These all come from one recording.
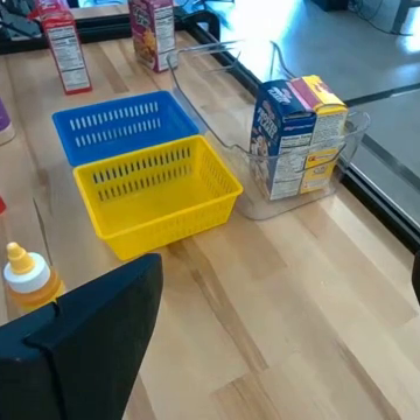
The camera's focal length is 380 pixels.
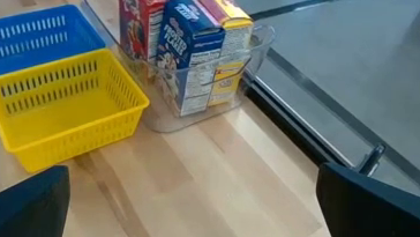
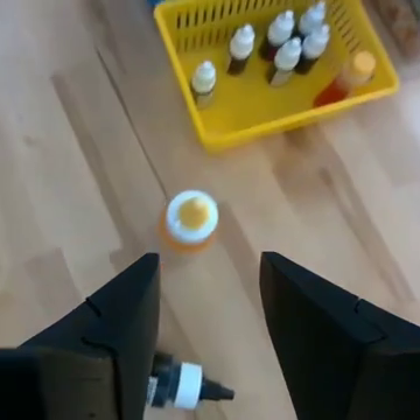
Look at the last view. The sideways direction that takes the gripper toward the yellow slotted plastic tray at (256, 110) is right.
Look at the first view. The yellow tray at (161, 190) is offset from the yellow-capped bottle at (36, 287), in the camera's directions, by 1.6 in right, 3.1 in up and 7.6 in forward.
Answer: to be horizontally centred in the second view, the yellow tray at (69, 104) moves right.
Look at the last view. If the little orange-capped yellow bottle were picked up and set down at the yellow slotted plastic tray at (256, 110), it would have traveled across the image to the right.
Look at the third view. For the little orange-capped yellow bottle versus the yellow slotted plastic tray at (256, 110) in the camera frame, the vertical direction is down.
